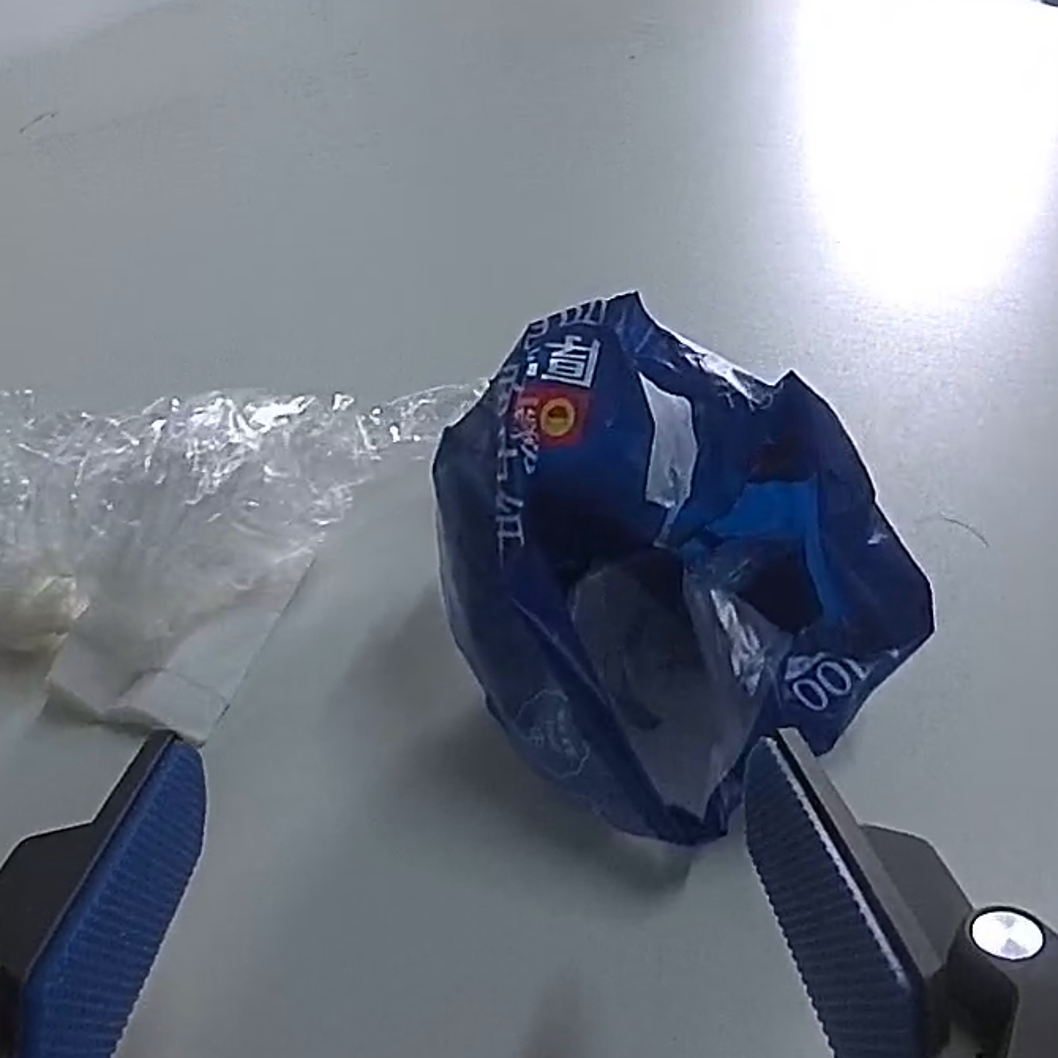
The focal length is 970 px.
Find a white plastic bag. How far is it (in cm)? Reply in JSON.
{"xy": [142, 550], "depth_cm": 20.9}
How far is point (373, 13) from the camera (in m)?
0.812
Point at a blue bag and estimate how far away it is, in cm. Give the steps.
Position in the image: (678, 570)
Edge pixels: (485, 694), (833, 413)
Apparent size = sqrt((833 - 485)**2 + (694 - 413)**2) = 447 px
True size ~ 8.8 cm
Distance = focal length * true size / apparent size = 970 * 8.8 / 447 = 19.1 cm
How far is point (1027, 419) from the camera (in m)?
0.275
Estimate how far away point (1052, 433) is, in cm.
27.0
